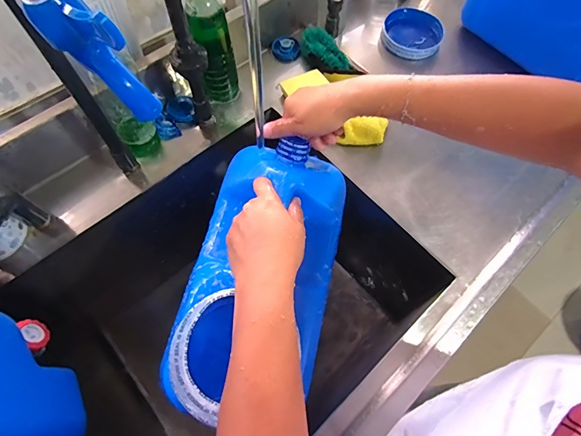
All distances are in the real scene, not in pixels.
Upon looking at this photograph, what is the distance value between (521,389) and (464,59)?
68.1 cm

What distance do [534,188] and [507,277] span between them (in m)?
0.17

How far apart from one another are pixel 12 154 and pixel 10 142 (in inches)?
0.80

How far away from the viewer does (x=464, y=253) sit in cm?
55.1

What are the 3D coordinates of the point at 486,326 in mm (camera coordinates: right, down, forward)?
(767, 423, 1420)

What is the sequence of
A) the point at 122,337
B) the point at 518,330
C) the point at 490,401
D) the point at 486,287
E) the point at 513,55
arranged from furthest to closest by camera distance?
the point at 518,330 > the point at 122,337 > the point at 513,55 > the point at 486,287 > the point at 490,401

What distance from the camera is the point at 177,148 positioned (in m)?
0.81

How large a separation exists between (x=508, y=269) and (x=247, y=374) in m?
0.43

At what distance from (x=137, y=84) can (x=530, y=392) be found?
33.7 cm

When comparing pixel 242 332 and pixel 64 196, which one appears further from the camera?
pixel 64 196

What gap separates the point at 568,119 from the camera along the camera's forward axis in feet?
0.96

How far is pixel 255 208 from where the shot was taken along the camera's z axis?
367 mm

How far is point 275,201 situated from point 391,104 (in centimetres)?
15.5

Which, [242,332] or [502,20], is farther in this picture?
[502,20]

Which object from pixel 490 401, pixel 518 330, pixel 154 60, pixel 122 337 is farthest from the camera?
pixel 518 330

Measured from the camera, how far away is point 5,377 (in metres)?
0.33

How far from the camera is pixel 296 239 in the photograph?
36.3 cm

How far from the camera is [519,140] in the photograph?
1.058 feet

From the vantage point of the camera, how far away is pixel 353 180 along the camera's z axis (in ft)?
1.97

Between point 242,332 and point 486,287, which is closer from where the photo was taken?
point 242,332

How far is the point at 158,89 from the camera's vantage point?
24.60 inches

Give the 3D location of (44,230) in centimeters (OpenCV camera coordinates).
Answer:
(-37.7, 1.8, 56.5)

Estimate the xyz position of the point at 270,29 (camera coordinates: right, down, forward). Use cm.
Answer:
(-3.9, -37.7, 71.1)
